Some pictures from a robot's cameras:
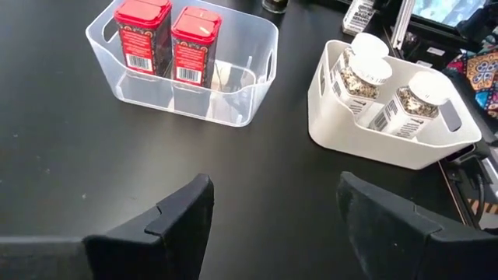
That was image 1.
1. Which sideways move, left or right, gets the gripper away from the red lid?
Right
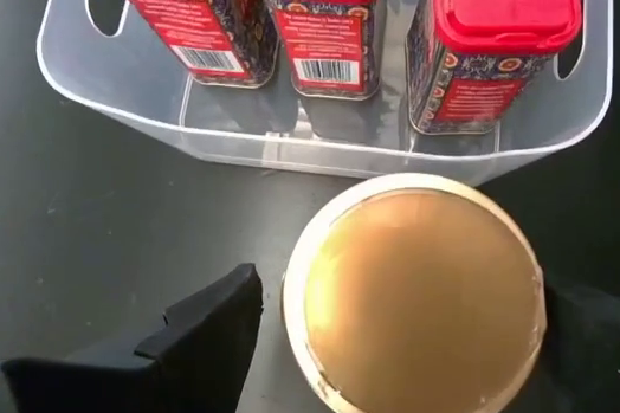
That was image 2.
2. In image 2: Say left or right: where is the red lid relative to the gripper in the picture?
Right
